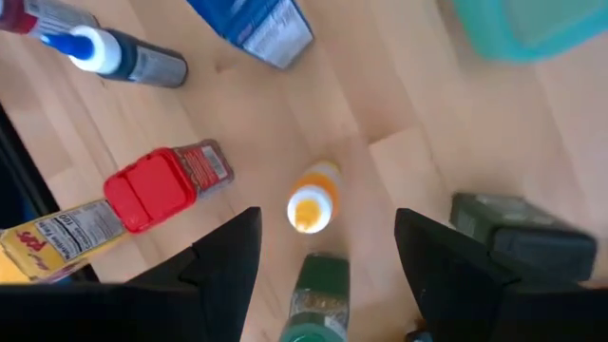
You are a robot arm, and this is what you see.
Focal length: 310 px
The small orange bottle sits 18 centimeters from the camera.
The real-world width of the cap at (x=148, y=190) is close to 4 centimeters.
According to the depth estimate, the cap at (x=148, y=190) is 22 centimeters from the camera.
